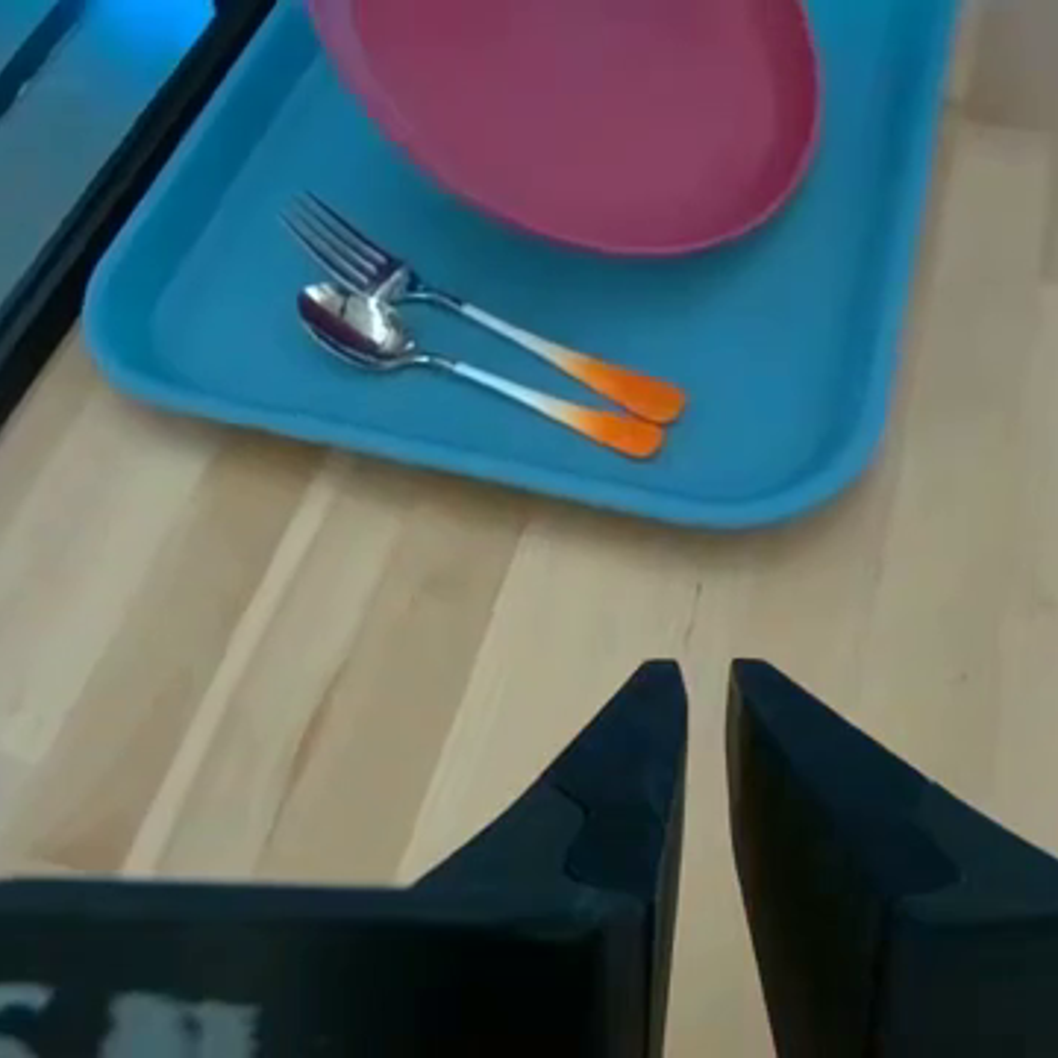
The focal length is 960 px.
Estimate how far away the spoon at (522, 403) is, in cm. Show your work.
Real size ≈ 16.7 cm
Edges: (298, 306), (648, 458)
Size in the image = sqrt((648 - 298)^2 + (458 - 306)^2) = 382 px
Depth = focal length * real size / size in the image = 960 * 16.7 / 382 = 42.0 cm
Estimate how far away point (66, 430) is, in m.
0.410
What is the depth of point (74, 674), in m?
0.359
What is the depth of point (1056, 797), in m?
0.331
